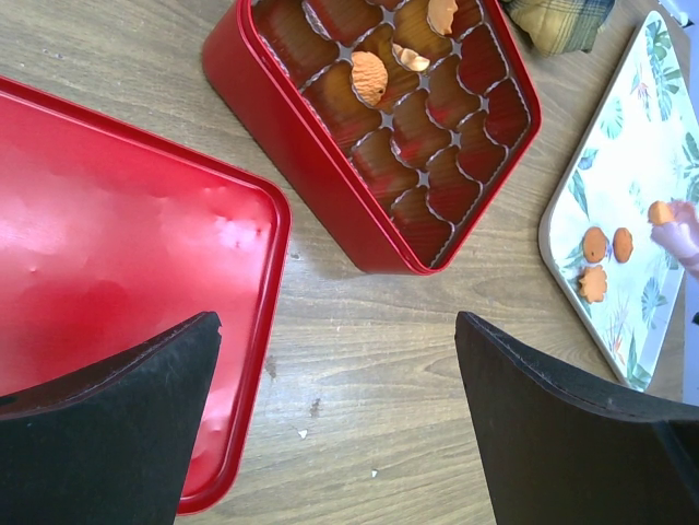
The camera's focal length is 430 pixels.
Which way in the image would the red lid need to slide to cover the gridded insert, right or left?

Right.

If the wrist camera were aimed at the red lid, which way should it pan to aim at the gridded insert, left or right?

Right.

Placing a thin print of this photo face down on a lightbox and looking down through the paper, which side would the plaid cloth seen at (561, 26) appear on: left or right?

Left.

